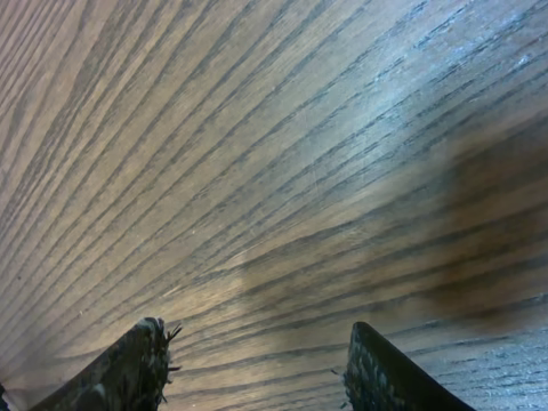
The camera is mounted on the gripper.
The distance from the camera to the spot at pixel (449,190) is 4 inches.
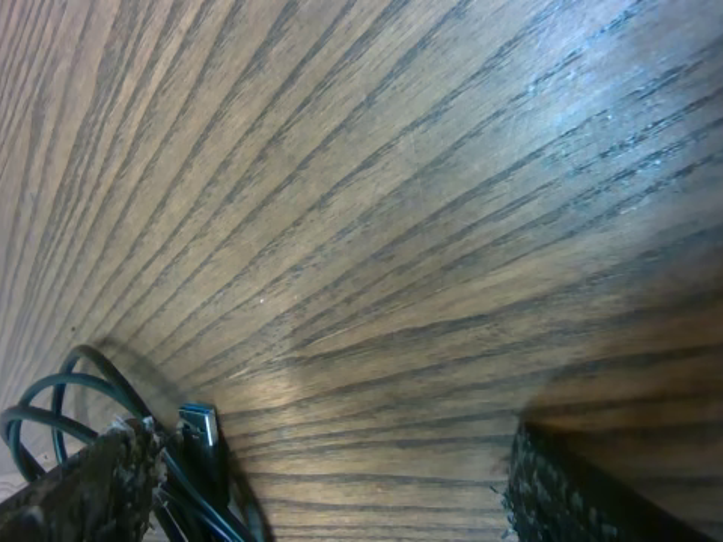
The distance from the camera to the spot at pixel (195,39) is 5 inches.
